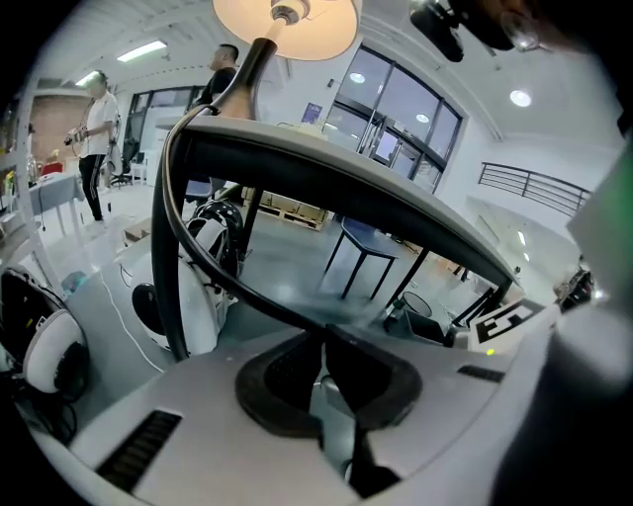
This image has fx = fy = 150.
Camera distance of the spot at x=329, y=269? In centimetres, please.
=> Around 138cm.
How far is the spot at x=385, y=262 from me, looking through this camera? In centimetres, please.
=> Around 207cm.
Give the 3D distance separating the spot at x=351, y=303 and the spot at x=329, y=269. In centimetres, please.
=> Around 41cm.
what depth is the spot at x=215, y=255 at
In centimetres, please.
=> Around 50cm.
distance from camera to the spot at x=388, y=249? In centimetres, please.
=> Around 109cm.
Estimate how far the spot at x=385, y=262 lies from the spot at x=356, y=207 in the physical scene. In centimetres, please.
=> Around 212cm.
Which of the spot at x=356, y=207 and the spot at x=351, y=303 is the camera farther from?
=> The spot at x=351, y=303.
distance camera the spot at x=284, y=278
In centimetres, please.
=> Around 104cm.
